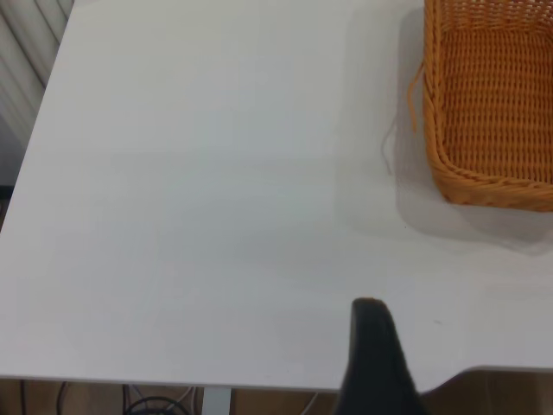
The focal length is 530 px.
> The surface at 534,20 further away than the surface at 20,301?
Yes
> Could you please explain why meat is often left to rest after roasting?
Resting lets the juices settle back through the meat, so less is lost when it is carved.
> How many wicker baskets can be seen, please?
There is one wicker basket in view.
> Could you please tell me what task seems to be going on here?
No clear task yet
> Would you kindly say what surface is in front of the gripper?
A plain white tabletop
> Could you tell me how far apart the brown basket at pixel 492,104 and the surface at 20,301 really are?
~512 mm
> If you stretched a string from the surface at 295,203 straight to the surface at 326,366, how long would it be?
The distance is about 162 mm.
